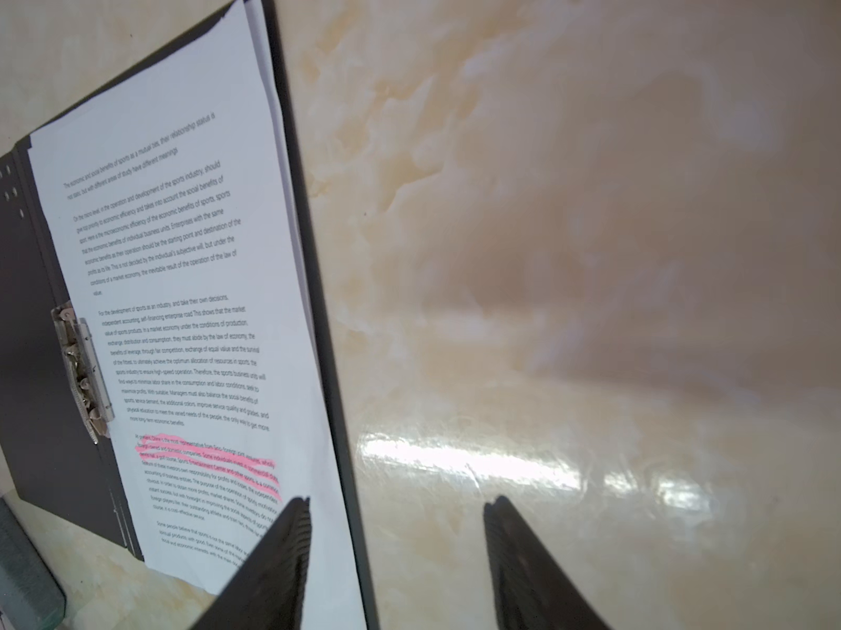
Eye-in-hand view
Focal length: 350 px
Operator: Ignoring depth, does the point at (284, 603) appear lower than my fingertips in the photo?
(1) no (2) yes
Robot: 2
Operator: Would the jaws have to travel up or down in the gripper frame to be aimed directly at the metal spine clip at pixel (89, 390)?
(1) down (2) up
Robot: 1
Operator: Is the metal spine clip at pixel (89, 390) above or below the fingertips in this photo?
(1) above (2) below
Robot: 1
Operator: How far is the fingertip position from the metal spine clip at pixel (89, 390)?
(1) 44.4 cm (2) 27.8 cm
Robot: 2
